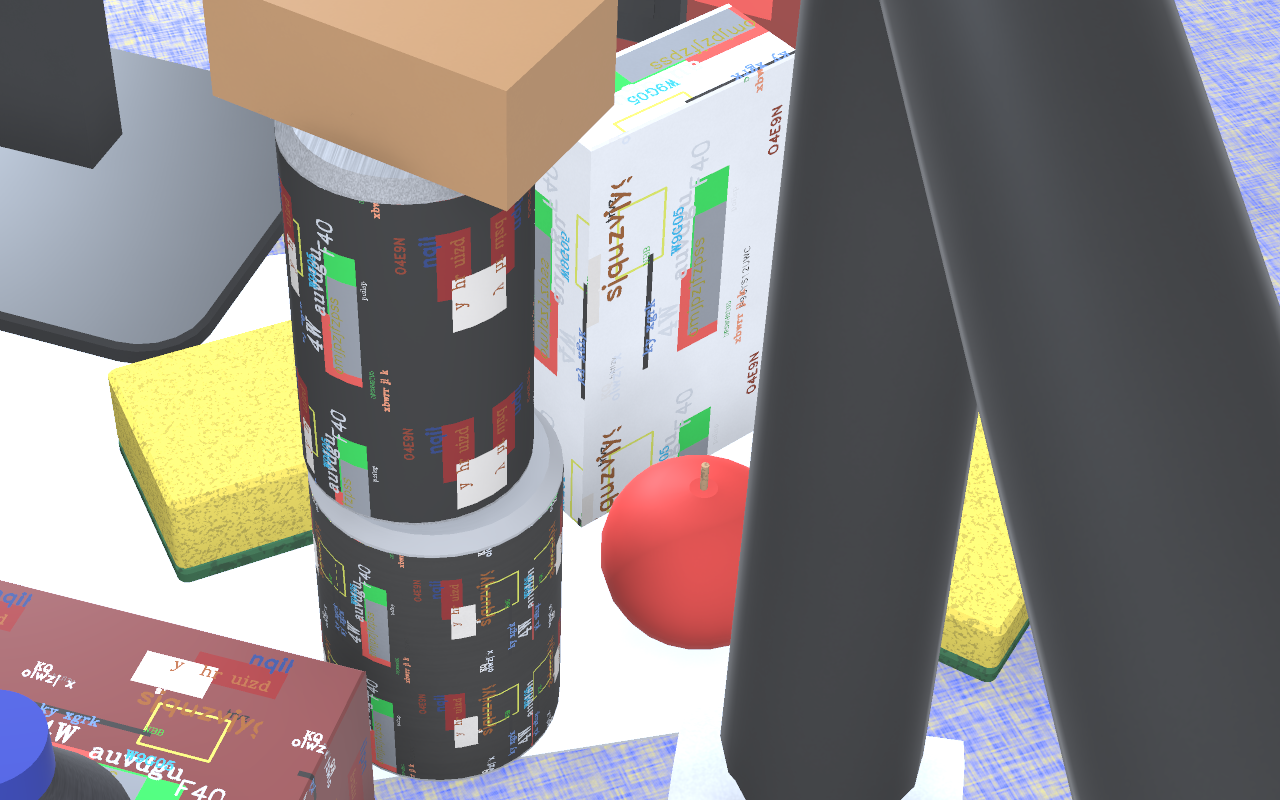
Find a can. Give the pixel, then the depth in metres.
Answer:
(450, 622), 0.668 metres

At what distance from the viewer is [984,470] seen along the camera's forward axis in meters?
0.795

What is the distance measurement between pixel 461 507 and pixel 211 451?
15.7 centimetres

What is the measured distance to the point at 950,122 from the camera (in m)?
0.347

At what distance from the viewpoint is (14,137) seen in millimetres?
927

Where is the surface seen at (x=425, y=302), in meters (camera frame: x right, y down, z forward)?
(-0.054, -0.025, 0.590)

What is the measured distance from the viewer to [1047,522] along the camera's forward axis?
0.307 meters

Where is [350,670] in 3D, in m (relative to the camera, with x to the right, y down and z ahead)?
(-0.083, 0.078, 0.670)

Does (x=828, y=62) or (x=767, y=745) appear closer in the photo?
(x=828, y=62)

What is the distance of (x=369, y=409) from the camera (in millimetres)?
617

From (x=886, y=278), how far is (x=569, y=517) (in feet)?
1.262

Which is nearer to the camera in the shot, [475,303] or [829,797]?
[829,797]

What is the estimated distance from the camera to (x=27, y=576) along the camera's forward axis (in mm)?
779

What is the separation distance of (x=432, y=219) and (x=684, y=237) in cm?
18.7

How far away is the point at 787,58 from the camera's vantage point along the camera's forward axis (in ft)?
2.397

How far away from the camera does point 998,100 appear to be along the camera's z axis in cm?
34.1

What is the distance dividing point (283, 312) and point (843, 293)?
47.5cm

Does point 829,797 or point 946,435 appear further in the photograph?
point 829,797
